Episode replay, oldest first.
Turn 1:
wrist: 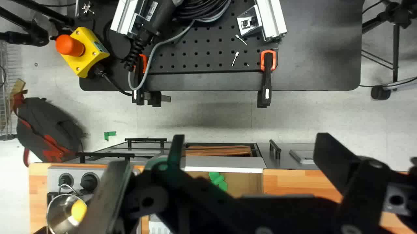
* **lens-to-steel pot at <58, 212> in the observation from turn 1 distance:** 68.2 cm
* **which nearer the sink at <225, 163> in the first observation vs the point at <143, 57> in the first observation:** the point at <143, 57> in the first observation
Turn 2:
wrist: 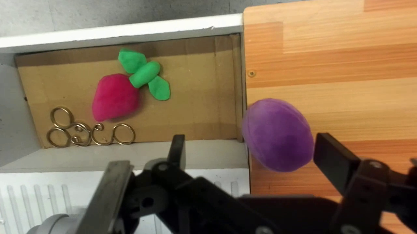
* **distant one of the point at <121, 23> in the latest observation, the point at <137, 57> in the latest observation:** the point at <121, 23> in the latest observation
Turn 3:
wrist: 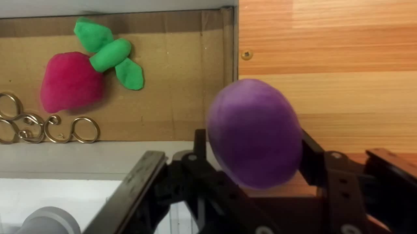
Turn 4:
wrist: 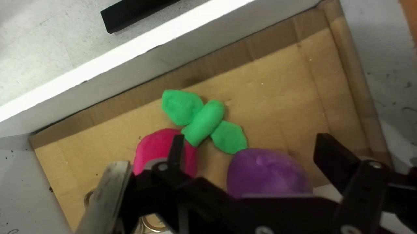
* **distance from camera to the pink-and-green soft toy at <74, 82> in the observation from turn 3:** 25.6 cm
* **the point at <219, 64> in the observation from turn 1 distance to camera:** 51.2 cm
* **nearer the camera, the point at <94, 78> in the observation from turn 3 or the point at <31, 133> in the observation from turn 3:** the point at <94, 78> in the observation from turn 3
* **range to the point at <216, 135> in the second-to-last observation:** 14.5 cm
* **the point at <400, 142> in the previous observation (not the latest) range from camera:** 18.9 cm
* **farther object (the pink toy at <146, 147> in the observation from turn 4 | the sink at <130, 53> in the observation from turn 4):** the pink toy
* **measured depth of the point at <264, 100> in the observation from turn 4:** 21.5 cm
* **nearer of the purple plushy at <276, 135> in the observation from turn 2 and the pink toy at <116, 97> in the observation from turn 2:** the purple plushy
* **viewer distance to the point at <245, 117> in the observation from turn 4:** 22.3 cm
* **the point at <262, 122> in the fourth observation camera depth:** 22.1 cm
